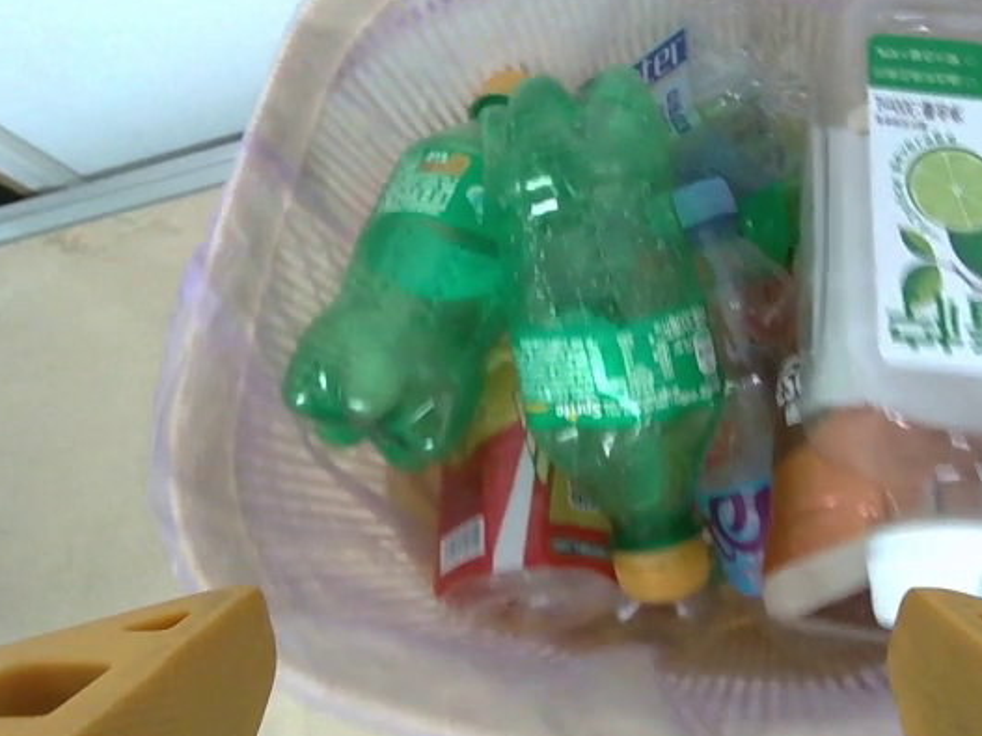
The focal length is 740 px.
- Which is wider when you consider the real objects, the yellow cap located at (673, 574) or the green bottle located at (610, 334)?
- the green bottle
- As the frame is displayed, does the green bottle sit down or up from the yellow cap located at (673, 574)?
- up
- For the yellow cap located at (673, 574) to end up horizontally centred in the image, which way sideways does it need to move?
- left
